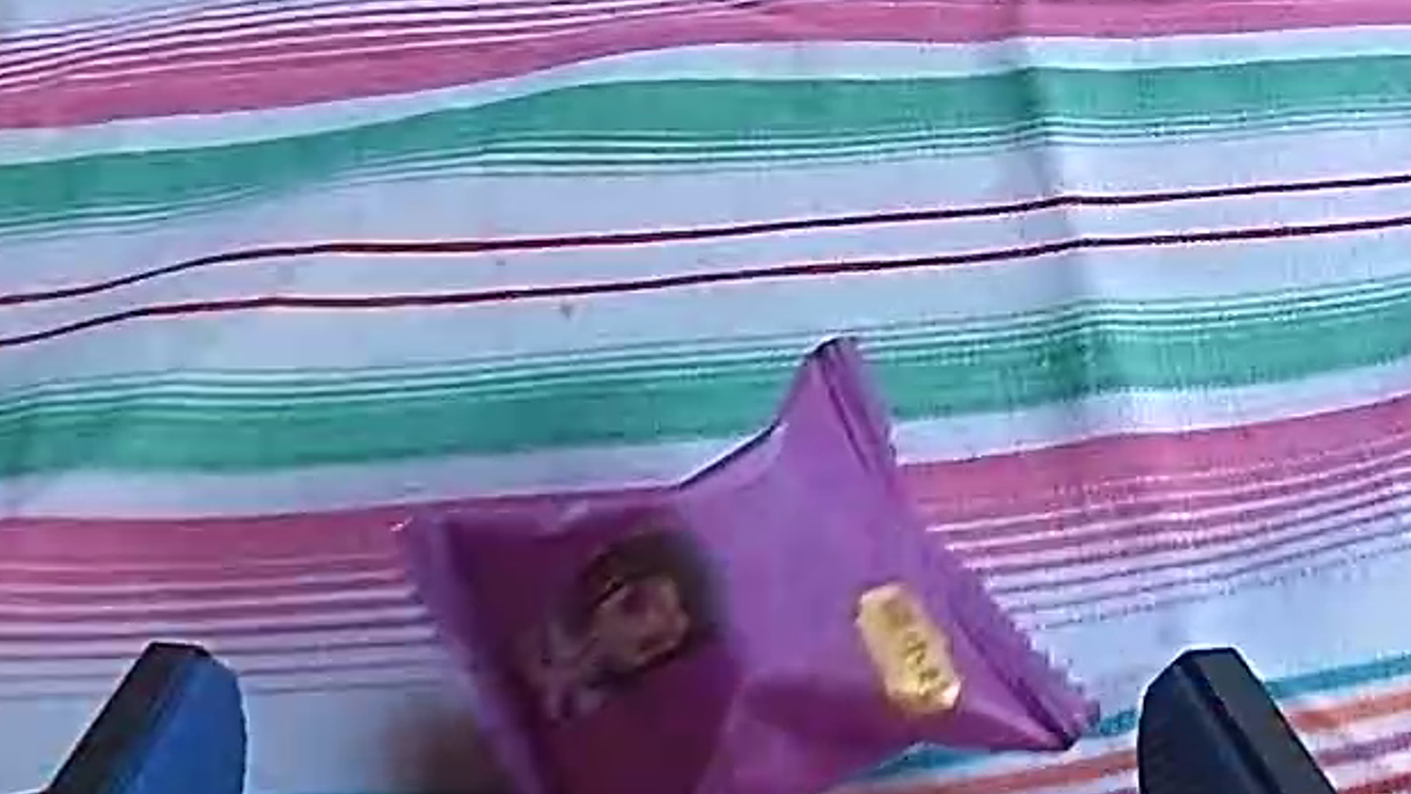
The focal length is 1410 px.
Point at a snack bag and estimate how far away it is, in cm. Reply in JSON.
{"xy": [716, 648], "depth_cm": 13.6}
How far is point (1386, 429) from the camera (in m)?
0.182
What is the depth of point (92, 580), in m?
0.169
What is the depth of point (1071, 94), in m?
0.214
